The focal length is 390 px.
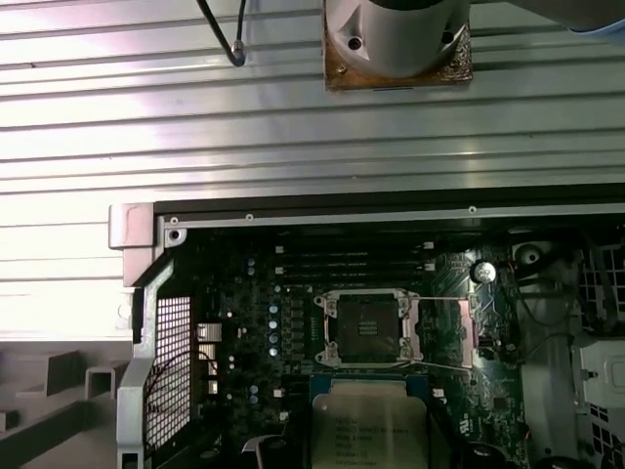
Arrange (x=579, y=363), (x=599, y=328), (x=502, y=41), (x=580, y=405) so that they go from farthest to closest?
1. (x=502, y=41)
2. (x=580, y=405)
3. (x=599, y=328)
4. (x=579, y=363)

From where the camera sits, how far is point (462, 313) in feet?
1.06

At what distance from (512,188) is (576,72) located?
0.28 m

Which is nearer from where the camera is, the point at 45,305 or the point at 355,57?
the point at 355,57

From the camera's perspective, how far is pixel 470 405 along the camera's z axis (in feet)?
1.17

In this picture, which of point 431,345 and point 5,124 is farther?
point 5,124

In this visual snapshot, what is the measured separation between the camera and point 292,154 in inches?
16.57

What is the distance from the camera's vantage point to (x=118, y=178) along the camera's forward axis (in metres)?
0.44

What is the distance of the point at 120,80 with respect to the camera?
0.45 m

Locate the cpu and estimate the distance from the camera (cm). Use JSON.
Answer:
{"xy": [370, 428], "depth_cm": 13.1}

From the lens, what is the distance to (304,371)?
1.218 feet

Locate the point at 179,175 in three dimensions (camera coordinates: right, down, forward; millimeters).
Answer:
(-149, -71, 429)

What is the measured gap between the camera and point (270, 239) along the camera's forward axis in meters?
0.38

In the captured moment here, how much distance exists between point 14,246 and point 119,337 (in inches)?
6.57

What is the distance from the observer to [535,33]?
1.359 ft

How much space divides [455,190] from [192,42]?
1.206 feet

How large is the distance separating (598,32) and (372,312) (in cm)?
29.7

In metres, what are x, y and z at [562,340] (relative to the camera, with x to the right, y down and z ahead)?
(0.240, 0.097, 0.367)
